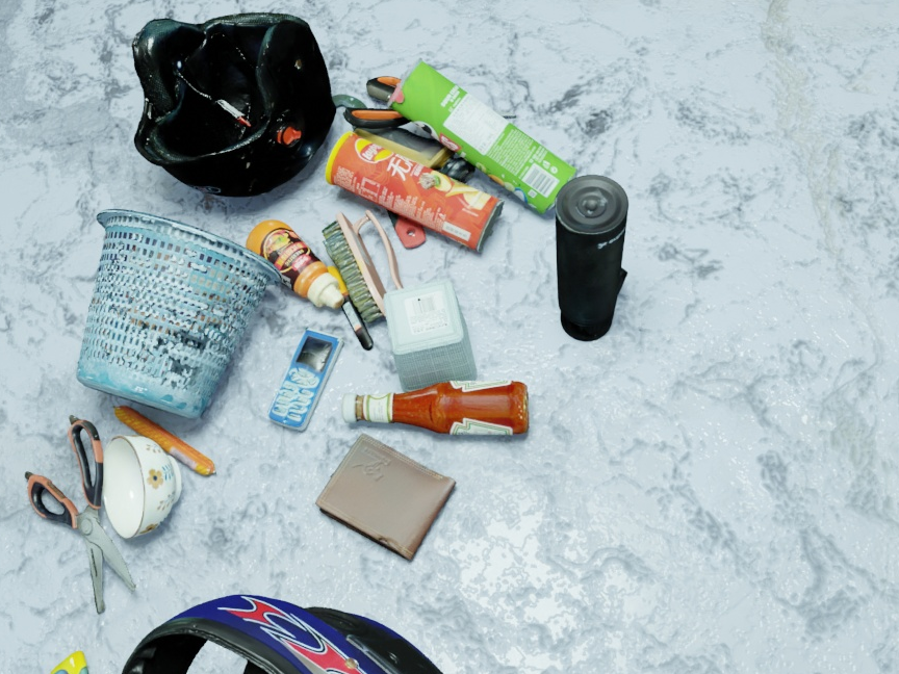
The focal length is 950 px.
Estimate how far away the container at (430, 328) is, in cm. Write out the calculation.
Edges: (417, 286), (439, 383)
Actual size across the line of sight ≈ 11.2 cm
Apparent size = √((439 - 417)² + (383 - 286)²) = 99 px
Depth = focal length × actual size / apparent size = 950 × 11.2 / 99 = 107.5 cm
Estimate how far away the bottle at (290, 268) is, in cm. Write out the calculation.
Edges: (256, 226), (341, 306)
Actual size across the line of sight ≈ 14.4 cm
Apparent size = √((341 - 256)² + (306 - 226)²) = 117 px
Depth = focal length × actual size / apparent size = 950 × 14.4 / 117 = 116.9 cm
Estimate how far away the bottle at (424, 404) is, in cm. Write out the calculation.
Edges: (342, 408), (528, 408)
Actual size across the line of sight ≈ 20.6 cm
Apparent size = 528 - 342 = 186 px
Depth = focal length × actual size / apparent size = 950 × 20.6 / 186 = 105.2 cm
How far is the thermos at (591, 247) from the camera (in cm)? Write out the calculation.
Edges: (591, 174), (591, 340)
Actual size across the line of sight ≈ 17.5 cm
Apparent size = 340 - 174 = 166 px
Depth = focal length × actual size / apparent size = 950 × 17.5 / 166 = 100.2 cm
